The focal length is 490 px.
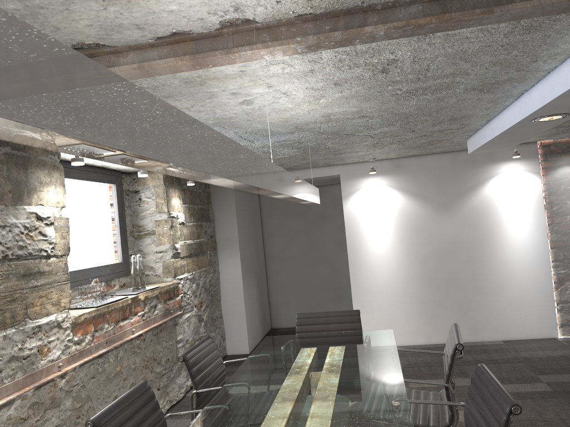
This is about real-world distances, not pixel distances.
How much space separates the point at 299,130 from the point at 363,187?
7.94 feet

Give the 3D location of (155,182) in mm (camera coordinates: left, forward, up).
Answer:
(1233, 4703, 294)

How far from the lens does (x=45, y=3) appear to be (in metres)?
1.31

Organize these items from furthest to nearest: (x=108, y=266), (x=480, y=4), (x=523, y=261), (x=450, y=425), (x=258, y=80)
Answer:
(x=523, y=261)
(x=108, y=266)
(x=450, y=425)
(x=258, y=80)
(x=480, y=4)

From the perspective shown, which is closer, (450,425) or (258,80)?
(258,80)

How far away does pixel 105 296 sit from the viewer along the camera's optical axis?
3.61m

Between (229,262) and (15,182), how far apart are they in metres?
3.49

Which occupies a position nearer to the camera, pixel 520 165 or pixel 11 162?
pixel 11 162

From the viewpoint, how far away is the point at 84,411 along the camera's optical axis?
3.07 metres

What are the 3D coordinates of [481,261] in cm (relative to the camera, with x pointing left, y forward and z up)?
(-219, 550, -53)

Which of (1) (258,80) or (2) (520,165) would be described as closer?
(1) (258,80)

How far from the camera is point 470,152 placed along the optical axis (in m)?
4.64

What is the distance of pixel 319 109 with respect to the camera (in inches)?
113

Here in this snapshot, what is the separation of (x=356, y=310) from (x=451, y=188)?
2.59 m

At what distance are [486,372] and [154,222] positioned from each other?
137 inches

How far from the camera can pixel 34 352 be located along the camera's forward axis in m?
2.67

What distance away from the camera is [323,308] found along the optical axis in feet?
23.5

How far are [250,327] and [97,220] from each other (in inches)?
105

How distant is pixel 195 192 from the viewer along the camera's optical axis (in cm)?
548

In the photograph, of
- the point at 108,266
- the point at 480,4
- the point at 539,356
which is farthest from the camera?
the point at 539,356

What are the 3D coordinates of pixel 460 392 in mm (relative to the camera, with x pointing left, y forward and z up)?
(-1434, 4031, -1466)

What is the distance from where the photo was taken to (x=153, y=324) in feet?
13.3

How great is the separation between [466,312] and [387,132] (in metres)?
2.69
